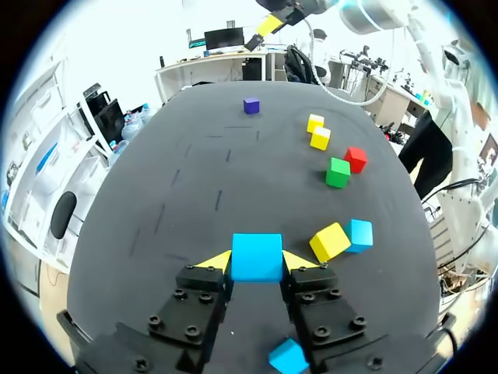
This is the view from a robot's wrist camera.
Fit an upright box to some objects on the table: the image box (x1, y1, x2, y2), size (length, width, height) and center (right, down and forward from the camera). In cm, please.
yellow cube: [310, 223, 351, 263]; [3.3, 3.2, 3.2]; [8.7, 6.4, 15.8] cm
green cube: [326, 157, 351, 188]; [3.3, 2.9, 3.1]; [13.0, -2.0, 21.9] cm

